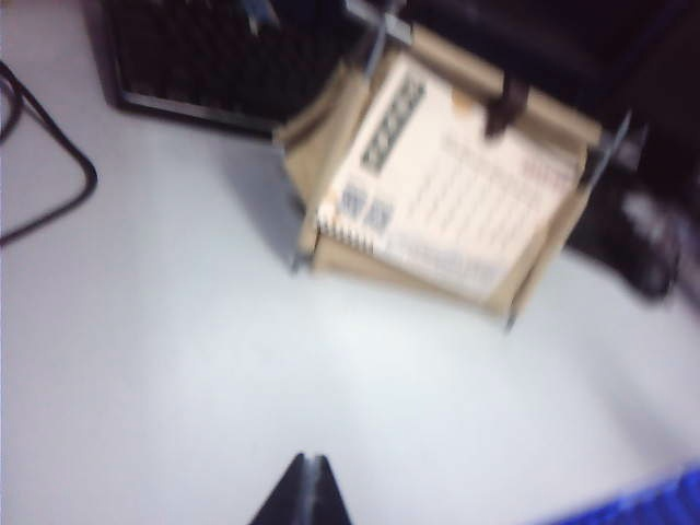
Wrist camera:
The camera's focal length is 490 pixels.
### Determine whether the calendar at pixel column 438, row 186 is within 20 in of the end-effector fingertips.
Yes

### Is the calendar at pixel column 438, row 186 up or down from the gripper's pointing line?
Down

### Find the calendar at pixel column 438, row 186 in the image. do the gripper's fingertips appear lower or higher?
Lower

